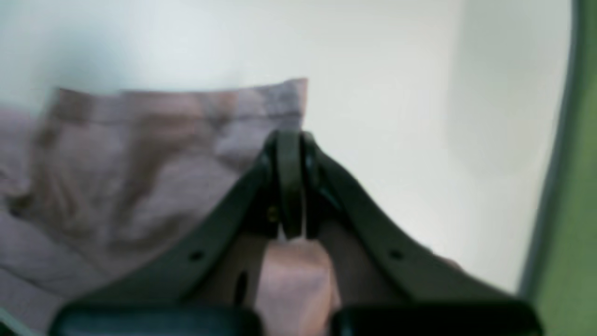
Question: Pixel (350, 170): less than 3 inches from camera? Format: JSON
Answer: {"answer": false}

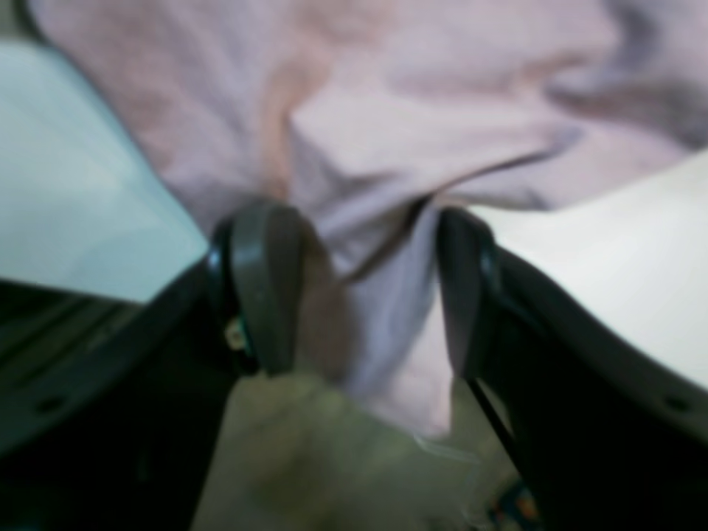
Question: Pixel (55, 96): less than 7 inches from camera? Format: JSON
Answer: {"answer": true}

